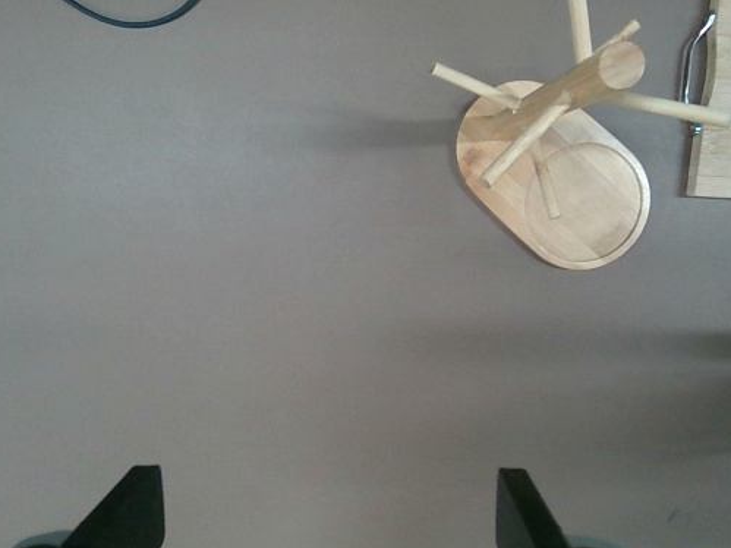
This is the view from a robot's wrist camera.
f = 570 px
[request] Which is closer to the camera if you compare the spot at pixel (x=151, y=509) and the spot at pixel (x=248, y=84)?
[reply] spot at pixel (x=151, y=509)
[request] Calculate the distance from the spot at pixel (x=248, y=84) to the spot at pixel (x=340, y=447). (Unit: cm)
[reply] 39.8
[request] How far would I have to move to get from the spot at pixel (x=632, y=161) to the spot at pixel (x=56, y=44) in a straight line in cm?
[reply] 59.3
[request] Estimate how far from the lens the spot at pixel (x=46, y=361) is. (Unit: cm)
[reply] 61.5
